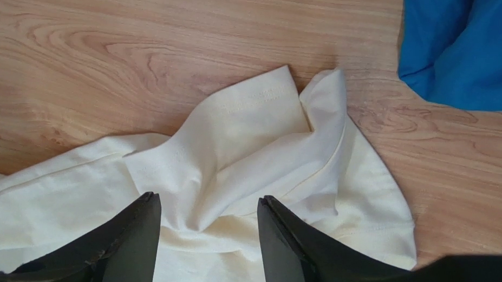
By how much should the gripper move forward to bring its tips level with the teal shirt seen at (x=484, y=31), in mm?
88

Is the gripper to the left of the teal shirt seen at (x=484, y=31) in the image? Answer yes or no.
Yes

